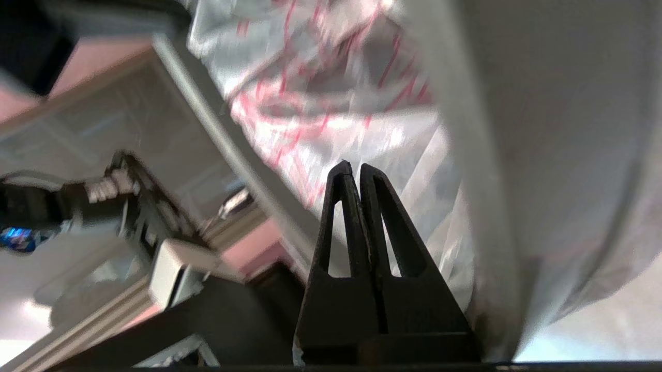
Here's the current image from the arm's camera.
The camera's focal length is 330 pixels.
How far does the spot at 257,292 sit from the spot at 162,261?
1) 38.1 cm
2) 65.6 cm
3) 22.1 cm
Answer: 3
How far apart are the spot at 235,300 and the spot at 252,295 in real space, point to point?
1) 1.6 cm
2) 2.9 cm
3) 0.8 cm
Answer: 2
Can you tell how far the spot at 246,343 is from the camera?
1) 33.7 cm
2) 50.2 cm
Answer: 2
